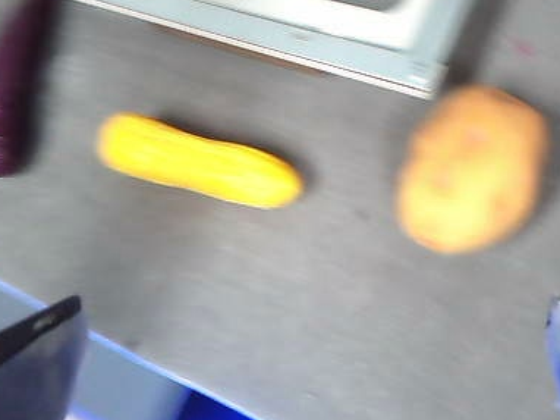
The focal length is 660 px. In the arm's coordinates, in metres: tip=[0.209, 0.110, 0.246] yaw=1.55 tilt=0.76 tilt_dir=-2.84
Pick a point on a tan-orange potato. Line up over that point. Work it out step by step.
Tan-orange potato: at (475, 162)
Going straight down, the gripper lands at: (443, 381)
Gap right in the image ≈ 0.027 m
Gap up in the image ≈ 0.096 m
Image right, in the arm's axes = (cos(yaw), sin(yaw)) = (cos(1.55), sin(1.55)) = (0.021, 1.000)
Image up, in the arm's axes = (-sin(yaw), cos(yaw)) = (-1.000, 0.021)
Move = gap right × image right + gap up × image up = 0.027 × (0.021, 1.000) + 0.096 × (-1.000, 0.021) = (-0.095, 0.029) m
New position = tip + move = (0.209, 0.110) + (-0.095, 0.029) = (0.114, 0.139) m
Length of the move = √((-0.095)² + 0.029²) = 0.099 m
Lined up before moving (within 0.02 m)? 0.099 ≥ 0.02, so no
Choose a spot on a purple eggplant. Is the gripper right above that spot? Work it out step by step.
Purple eggplant: at (3, 103)
Going straight down, the gripper lands at: (443, 381)
Gap right in the image ≈ -0.281 m
Gap up in the image ≈ 0.180 m
Image right, in the arm's axes = (cos(yaw), sin(yaw)) = (cos(1.55), sin(1.55)) = (0.021, 1.000)
Image up, in the arm's axes = (-sin(yaw), cos(yaw)) = (-1.000, 0.021)
Move = gap right × image right + gap up × image up = -0.281 × (0.021, 1.000) + 0.180 × (-1.000, 0.021) = (-0.186, -0.277) m
New position = tip + move = (0.209, 0.110) + (-0.186, -0.277) = (0.023, -0.167) m
Length of the move = √((-0.186)² + (-0.277)²) = 0.334 m
Lined up (within 0.02 m)? 0.334 ≥ 0.02, so no
